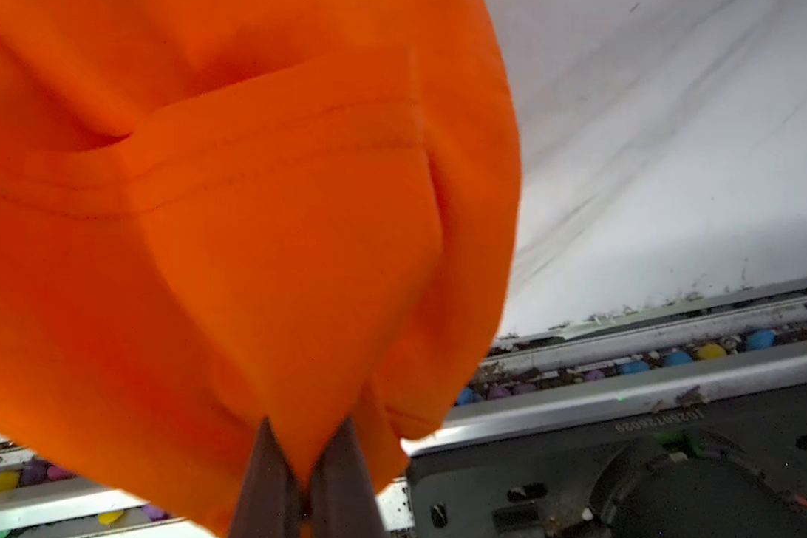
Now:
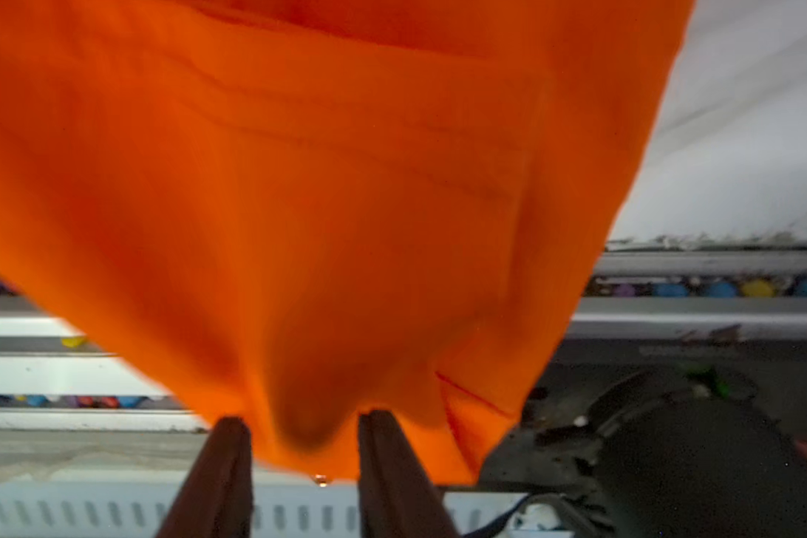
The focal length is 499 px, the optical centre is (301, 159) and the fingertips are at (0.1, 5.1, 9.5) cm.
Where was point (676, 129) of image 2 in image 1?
[565, 225]
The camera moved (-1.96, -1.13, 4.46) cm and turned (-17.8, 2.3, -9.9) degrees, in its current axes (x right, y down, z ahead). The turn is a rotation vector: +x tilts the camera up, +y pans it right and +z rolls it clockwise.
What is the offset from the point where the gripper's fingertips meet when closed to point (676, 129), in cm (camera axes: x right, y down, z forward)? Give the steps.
Match in image 1: (565, 225)
Lens distortion: small
With the camera's turn undone = (565, 225) rotated by (17.8, -2.3, 9.9) degrees = (537, 112)
Disparity in x = 537 − 676 = -139 px
Pixels from centre = 537 − 301 = 236 px
Depth = (focal length × move right − pixels from centre × move ahead) / disparity = (499 × (-1.96) − 236 × 4.46) / (-139) = (-978.04 − 1052.56) / (-139) = -2030.6 / (-139) = 14.6 cm
Right of the camera = (x − centre x) × depth / focal length = (676 − 301) × 14.6 / 499 = 11.0 cm
Down from the camera = (y − centre y) × depth / focal length = (129 − 159) × 14.6 / 499 = -0.9 cm
Offset = (right, down, depth) − fingertips = (11.0, -0.9, 14.6) − (0.1, 5.1, 9.5) = (10.9, -6.0, 5.1) cm
Would the fingertips close on that exact spot? no
